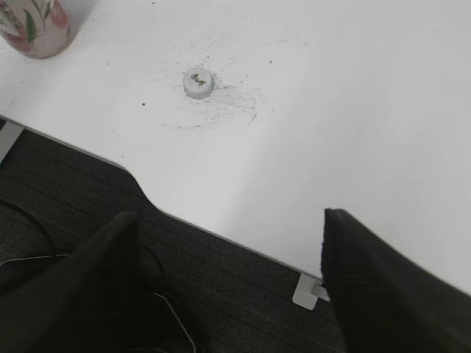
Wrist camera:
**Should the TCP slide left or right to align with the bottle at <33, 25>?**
Left.

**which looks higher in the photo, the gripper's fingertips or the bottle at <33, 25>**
The bottle at <33, 25>.

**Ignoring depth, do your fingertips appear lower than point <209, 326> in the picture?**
No.

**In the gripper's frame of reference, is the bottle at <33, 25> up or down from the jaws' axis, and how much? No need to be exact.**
Up: 5 cm.

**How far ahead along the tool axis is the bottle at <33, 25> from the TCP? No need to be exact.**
27 cm.

